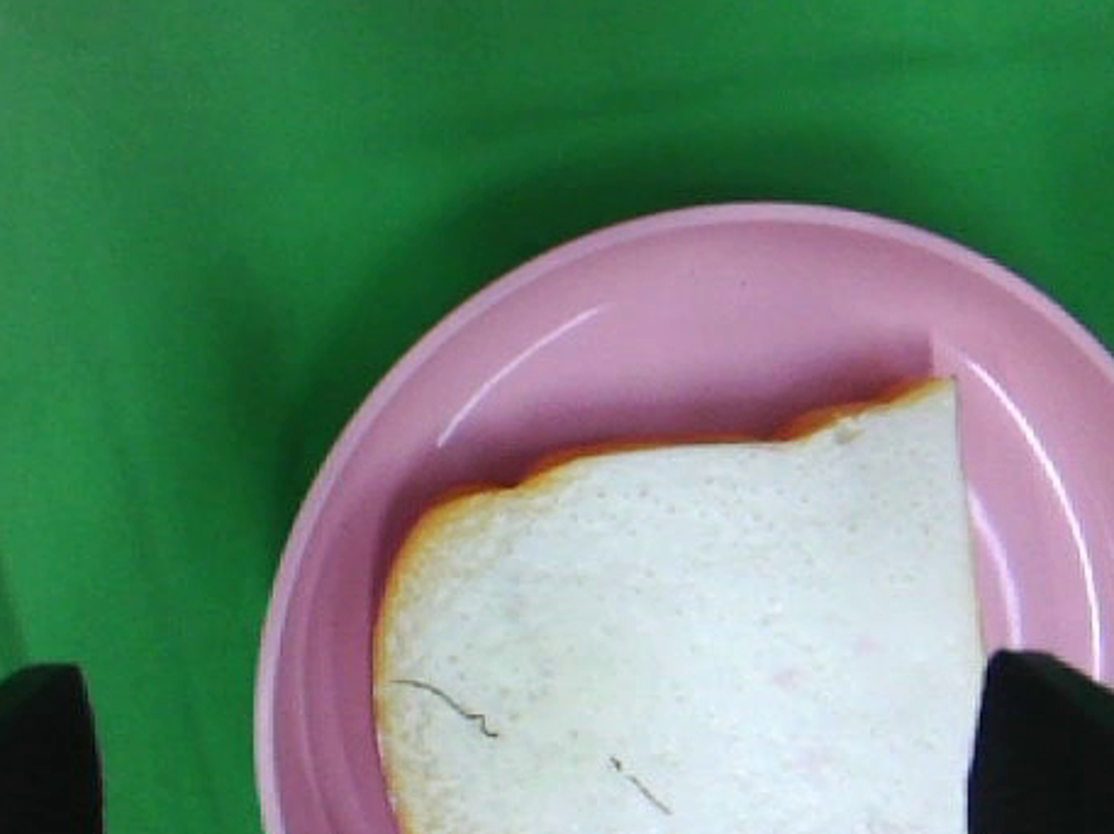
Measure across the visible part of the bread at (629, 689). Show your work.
Actual span ≈ 12.9 cm
Endpoints: (380, 737), (976, 623)
Apparent span = √((976 - 380)² + (737 - 623)²) = 607 px
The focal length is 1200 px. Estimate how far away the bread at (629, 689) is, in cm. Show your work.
Depth = focal length · actual span / apparent span = 1200 · 12.9 / 607 = 25.5 cm
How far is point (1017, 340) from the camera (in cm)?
25.9
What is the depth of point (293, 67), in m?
0.255
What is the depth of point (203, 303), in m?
0.256
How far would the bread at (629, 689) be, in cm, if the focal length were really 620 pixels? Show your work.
Depth = focal length · actual span / apparent span = 620 · 12.9 / 607 = 13.2 cm
